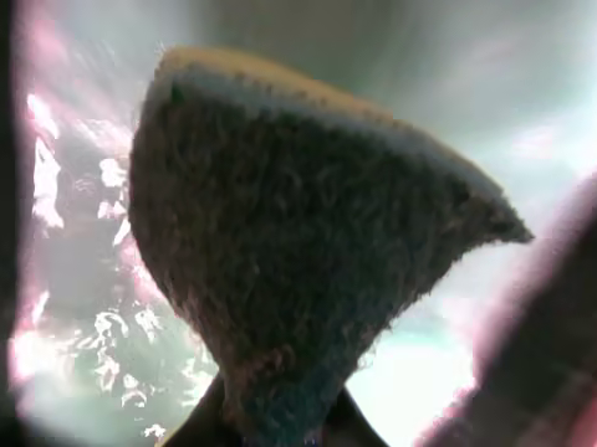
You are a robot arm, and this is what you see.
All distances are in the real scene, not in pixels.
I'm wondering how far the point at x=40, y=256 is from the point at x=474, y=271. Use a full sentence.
The real-world distance between the point at x=474, y=271 and the point at x=40, y=256 is approximately 14.4 centimetres.
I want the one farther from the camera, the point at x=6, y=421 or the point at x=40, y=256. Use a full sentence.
From the camera's viewpoint, the farther of the point at x=6, y=421 and the point at x=40, y=256 is the point at x=6, y=421.
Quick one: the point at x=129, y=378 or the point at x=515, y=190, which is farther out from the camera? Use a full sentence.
Of the point at x=515, y=190 and the point at x=129, y=378, the one with the larger depth is the point at x=129, y=378.
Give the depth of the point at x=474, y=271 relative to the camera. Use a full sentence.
From the lens, the point at x=474, y=271 is about 13.9 centimetres away.
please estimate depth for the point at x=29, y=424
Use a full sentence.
The distance between the lens and the point at x=29, y=424 is 16.3 centimetres.
